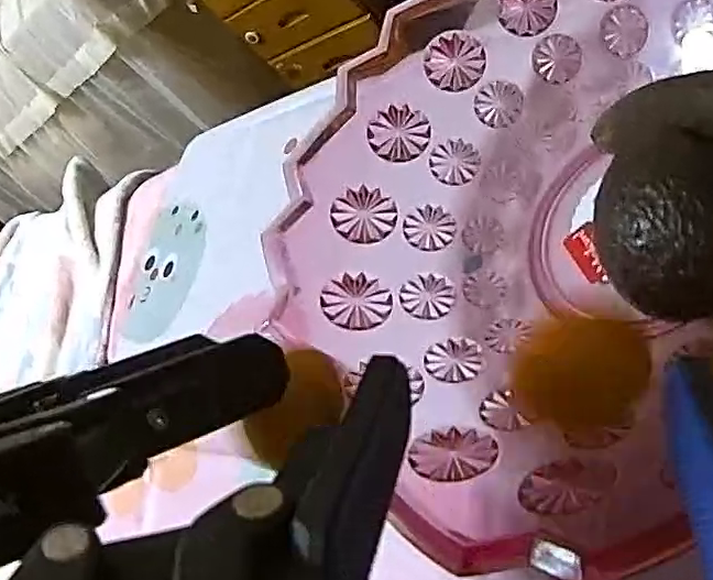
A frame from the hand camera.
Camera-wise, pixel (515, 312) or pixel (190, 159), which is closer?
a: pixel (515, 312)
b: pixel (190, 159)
a: pixel (515, 312)
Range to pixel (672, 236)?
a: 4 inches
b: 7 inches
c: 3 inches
b: 7 inches
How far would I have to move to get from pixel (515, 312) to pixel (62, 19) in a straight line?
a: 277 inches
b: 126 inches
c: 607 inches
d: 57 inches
d: 57 inches
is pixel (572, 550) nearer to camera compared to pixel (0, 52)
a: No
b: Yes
b: Yes
